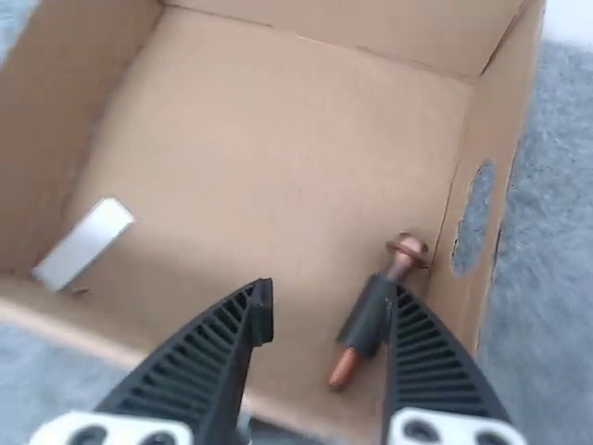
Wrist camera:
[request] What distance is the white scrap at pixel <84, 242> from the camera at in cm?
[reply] Looks like 20.5 cm.
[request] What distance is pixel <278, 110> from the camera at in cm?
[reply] Looks like 22.2 cm.
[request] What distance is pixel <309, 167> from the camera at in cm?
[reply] Looks like 21.4 cm.
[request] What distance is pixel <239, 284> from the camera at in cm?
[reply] Looks like 19.9 cm.
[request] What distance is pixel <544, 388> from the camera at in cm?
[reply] Looks like 18.7 cm.
